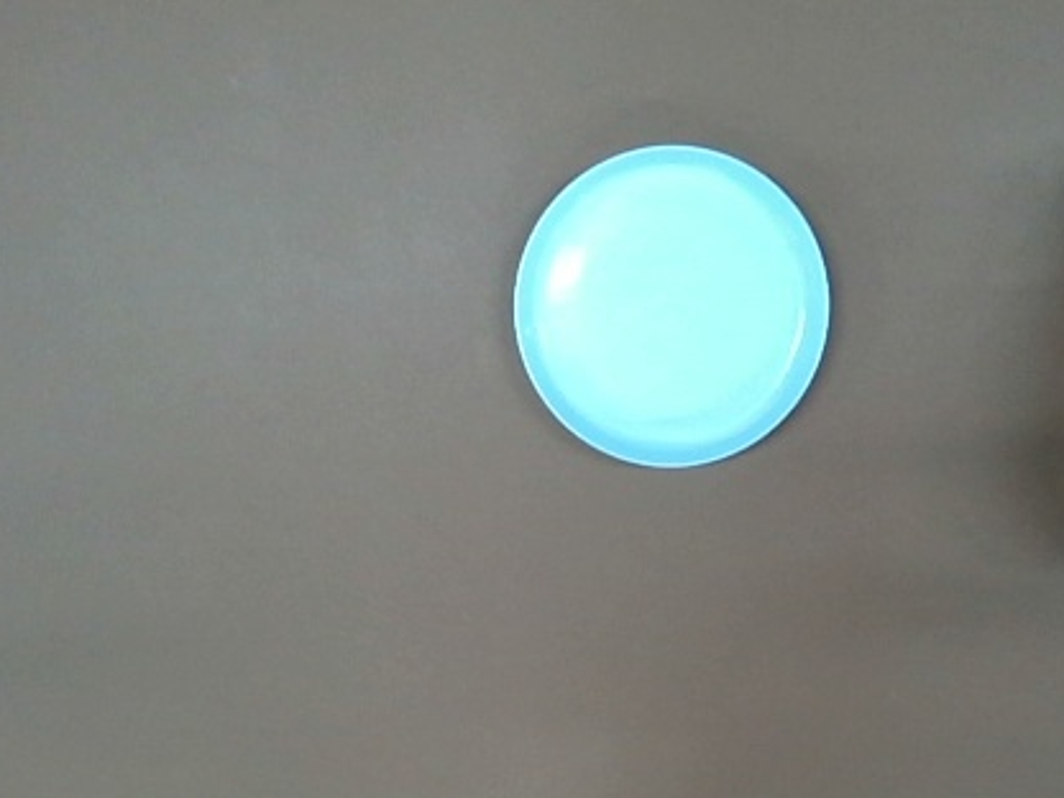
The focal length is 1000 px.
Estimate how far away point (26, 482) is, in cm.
63.6
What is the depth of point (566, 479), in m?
0.62
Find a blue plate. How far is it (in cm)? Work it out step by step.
Pixel: (673, 282)
Endpoints: (671, 147), (671, 466)
Size in pixels = 466 − 147 = 319 px
True size ≈ 18.5 cm
Distance = focal length × true size ÷ size in pixels = 1000 × 18.5 ÷ 319 = 58.0 cm
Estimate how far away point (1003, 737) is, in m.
0.65
